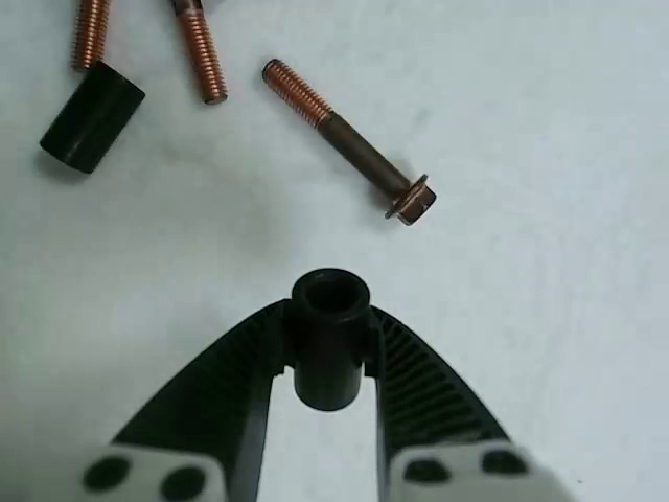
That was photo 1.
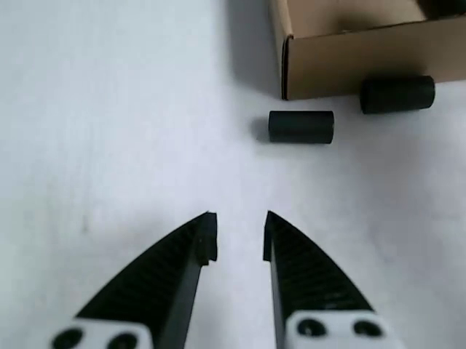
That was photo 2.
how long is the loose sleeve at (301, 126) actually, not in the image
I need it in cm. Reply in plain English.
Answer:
Measured end to end, the loose sleeve at (301, 126) is approximately 3.5 centimetres.
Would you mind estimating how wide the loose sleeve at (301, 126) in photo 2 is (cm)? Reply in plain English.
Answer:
In reality, the loose sleeve at (301, 126) in photo 2 is 1.8 centimetres wide.
